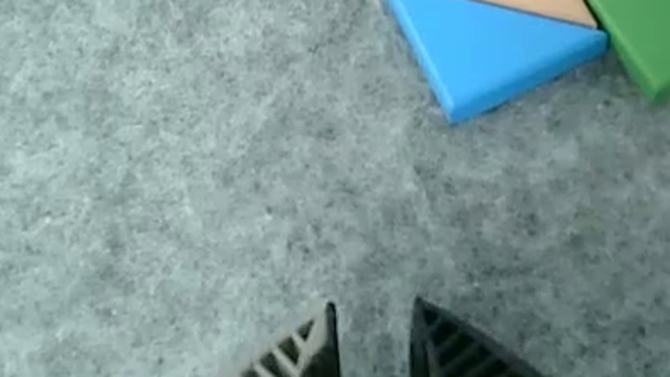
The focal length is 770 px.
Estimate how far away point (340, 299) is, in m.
0.153
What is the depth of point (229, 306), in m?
0.156
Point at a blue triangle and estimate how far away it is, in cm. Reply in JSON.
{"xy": [484, 55], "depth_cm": 15.0}
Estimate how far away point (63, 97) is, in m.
0.173
